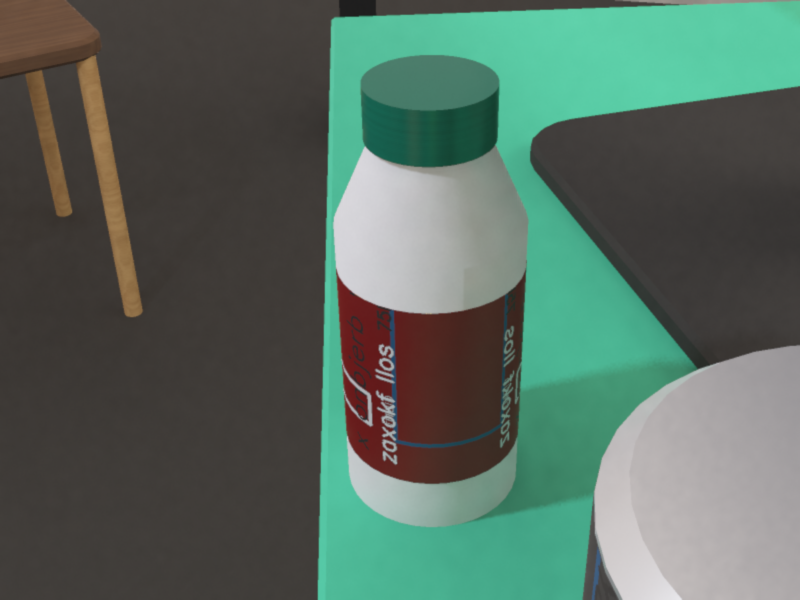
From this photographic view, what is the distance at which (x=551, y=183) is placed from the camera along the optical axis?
16.63 inches

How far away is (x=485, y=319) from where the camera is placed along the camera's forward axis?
250mm

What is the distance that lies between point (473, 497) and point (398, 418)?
0.107 feet

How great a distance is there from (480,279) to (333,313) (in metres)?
0.13

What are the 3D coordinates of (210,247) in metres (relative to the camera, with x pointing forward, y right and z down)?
(1.937, -0.331, -0.092)

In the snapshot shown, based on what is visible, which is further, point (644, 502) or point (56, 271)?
point (56, 271)

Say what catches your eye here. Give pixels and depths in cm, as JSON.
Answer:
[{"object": "bottle", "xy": [431, 295], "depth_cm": 24.3}]

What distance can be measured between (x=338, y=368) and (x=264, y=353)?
1354 millimetres

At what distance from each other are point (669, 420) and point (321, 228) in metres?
1.85

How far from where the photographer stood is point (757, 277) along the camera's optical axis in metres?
0.36

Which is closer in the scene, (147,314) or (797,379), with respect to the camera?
(797,379)

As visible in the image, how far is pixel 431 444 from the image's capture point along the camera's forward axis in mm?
267

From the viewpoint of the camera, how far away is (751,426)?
146mm

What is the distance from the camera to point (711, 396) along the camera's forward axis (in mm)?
151

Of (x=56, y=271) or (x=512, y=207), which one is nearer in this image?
(x=512, y=207)

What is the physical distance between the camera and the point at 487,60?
53.8 cm

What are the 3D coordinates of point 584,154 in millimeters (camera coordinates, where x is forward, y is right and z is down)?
(431, 72, -57)

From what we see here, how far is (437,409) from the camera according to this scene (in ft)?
0.86
